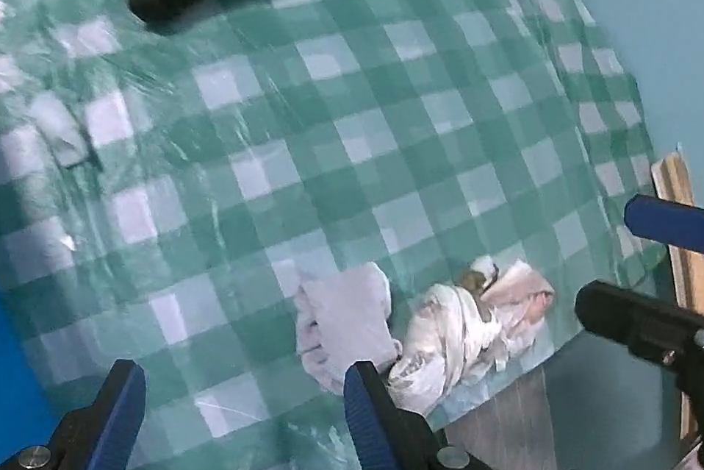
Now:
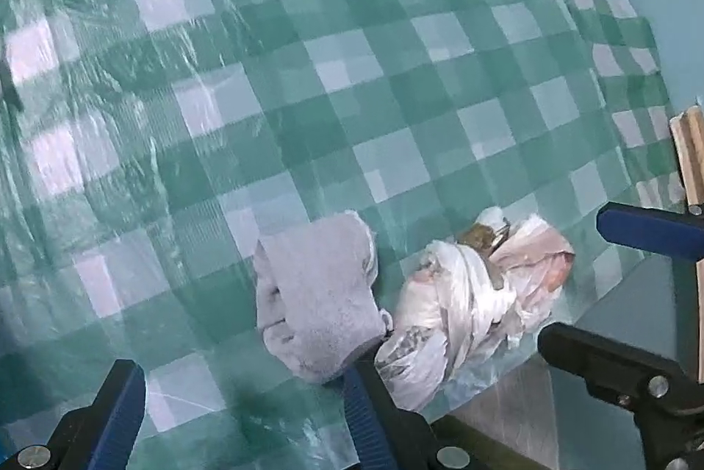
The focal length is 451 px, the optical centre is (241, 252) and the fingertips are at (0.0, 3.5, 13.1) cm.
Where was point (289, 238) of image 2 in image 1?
[323, 281]
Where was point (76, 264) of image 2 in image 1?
[150, 300]
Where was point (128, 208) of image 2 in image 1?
[195, 256]
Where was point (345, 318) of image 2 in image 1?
[366, 345]
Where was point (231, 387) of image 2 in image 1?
[274, 401]
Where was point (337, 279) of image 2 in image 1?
[360, 313]
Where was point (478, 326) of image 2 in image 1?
[469, 351]
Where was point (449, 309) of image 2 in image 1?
[446, 338]
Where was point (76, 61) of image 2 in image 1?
[148, 131]
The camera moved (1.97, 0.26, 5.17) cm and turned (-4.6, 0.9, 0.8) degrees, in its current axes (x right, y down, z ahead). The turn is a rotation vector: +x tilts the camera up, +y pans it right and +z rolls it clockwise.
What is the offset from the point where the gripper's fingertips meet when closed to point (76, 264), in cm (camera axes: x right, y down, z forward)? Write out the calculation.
Match in image 1: (150, 300)
Lens distortion: too large to triangulate
Depth by eye ≈ 18.8 cm
Right of the camera ≈ -7.2 cm
Down from the camera ≈ 0.5 cm
Offset = (right, down, depth) − fingertips = (-7.2, 0.5, 18.8) − (0.0, 3.5, 13.1) = (-7.2, -3.0, 5.7) cm
Between the fingers? no
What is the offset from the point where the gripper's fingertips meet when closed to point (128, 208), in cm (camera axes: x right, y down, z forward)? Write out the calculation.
Match in image 1: (195, 256)
Lens distortion: small
With the camera's turn undone = (195, 256) rotated by (4.6, -0.9, -0.8) degrees = (188, 220)
Disparity in x = 188 − 128 = 60 px
Pixels from centre = 188 − 241 = -53 px
Depth = (focal length × move right − pixels from centre × move ahead) ÷ disparity = (451 × 1.97 − (-53) × 5.17) ÷ 60 = (888.47 − (-274.01)) ÷ 60 = 1162.48 ÷ 60 = 19.4 cm
Right of the camera ≈ -5.0 cm
Down from the camera ≈ -1.9 cm
Offset = (right, down, depth) − fingertips = (-5.0, -1.9, 19.4) − (0.0, 3.5, 13.1) = (-5.0, -5.4, 6.3) cm
Between the fingers? no
